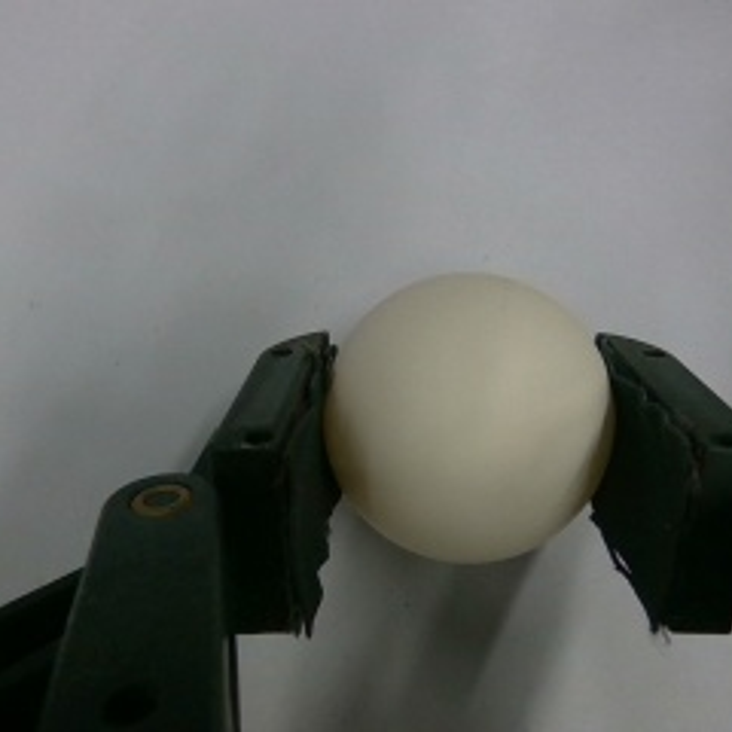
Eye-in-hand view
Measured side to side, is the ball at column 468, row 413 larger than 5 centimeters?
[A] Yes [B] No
B

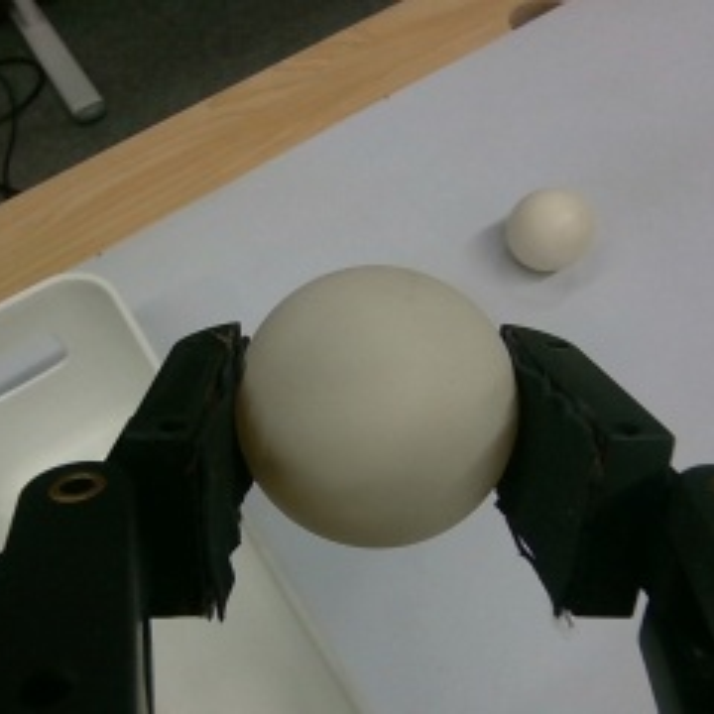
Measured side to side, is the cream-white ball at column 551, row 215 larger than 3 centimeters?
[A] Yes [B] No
A

